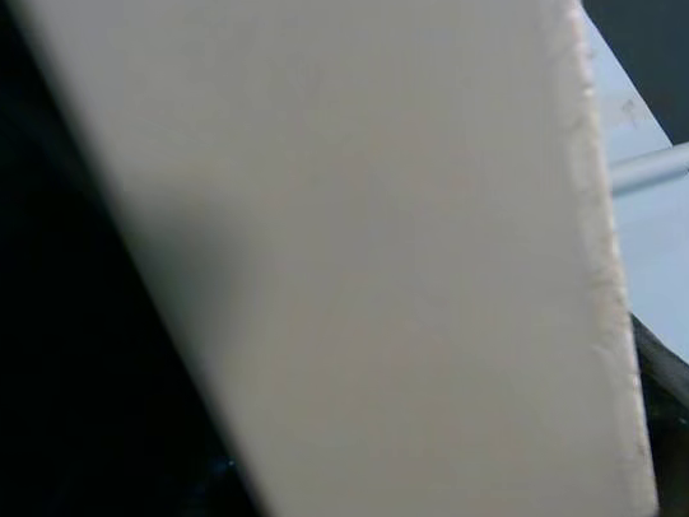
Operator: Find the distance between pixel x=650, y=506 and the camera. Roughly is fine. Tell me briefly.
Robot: Around 6 cm.
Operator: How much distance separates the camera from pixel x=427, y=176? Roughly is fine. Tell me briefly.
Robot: It's roughly 6 cm from the lens.
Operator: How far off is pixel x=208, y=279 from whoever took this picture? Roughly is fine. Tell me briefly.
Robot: Pixel x=208, y=279 sits about 7 cm away.
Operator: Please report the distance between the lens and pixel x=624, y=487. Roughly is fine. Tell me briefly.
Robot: It's 6 cm away.
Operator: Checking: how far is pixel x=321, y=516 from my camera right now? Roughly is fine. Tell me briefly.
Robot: Its depth is about 6 cm.
